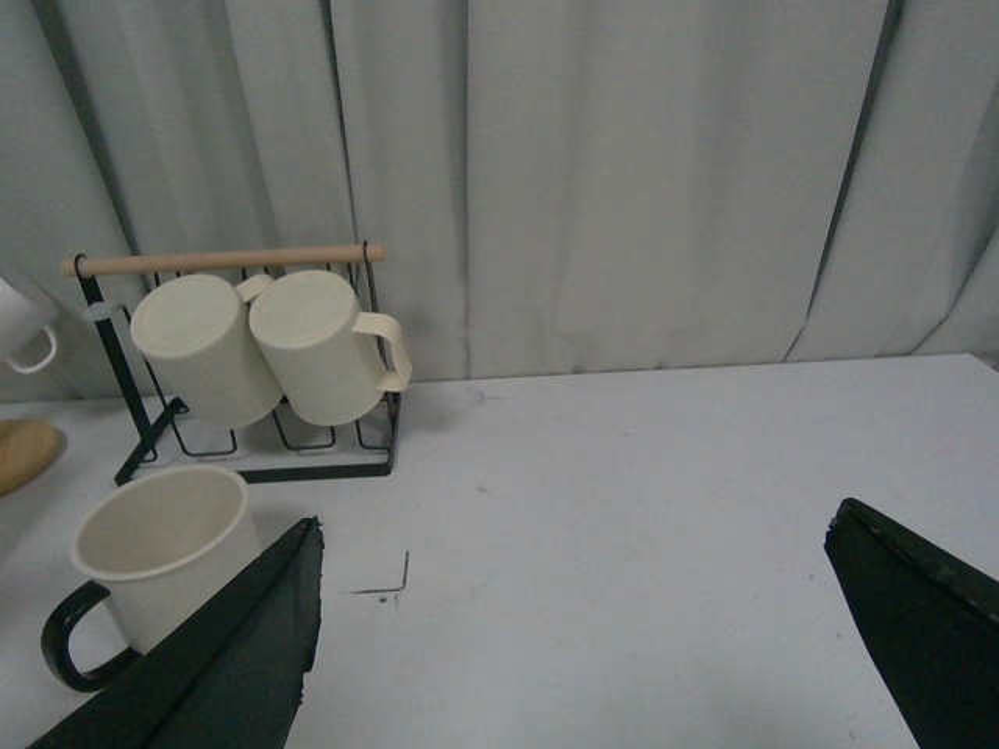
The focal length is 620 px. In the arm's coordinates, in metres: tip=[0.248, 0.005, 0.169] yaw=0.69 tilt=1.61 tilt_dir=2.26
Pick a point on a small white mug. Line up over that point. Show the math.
Small white mug: pixel (189, 326)
Spot straight below the gripper: below the picture
Offset right in the picture ≈ -0.215 m
Offset up in the picture ≈ 0.299 m
Picture right, in the arm's axes = (cos(yaw), sin(yaw)) = (cos(0.69), sin(0.69)) = (0.771, 0.637)
Picture up, in the arm's axes = (-sin(yaw), cos(yaw)) = (-0.637, 0.771)
Move = offset right × picture right + offset up × picture up = -0.215 × (0.771, 0.637) + 0.299 × (-0.637, 0.771) = (-0.356, 0.094) m
Goal = tip + move = (0.248, 0.005) + (-0.356, 0.094) = (-0.108, 0.099) m
Length of the move = √((-0.356)² + 0.094²) = 0.368 m
Lined up before moving (within 0.02 m)? 0.368 ≥ 0.02, so no
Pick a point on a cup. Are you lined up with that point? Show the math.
Cup: pixel (172, 537)
Spot straight below the gripper: below the picture
Offset right in the picture ≈ -0.222 m
Offset up in the picture ≈ 0.222 m
Picture right, in the arm's axes = (cos(yaw), sin(yaw)) = (cos(0.69), sin(0.69)) = (0.771, 0.637)
Picture up, in the arm's axes = (-sin(yaw), cos(yaw)) = (-0.637, 0.771)
Move = offset right × picture right + offset up × picture up = -0.222 × (0.771, 0.637) + 0.222 × (-0.637, 0.771) = (-0.313, 0.030) m
Goal = tip + move = (0.248, 0.005) + (-0.313, 0.030) = (-0.065, 0.035) m
Length of the move = √((-0.313)² + 0.030²) = 0.314 m
Lined up (within 0.02 m)? 0.314 ≥ 0.02, so no
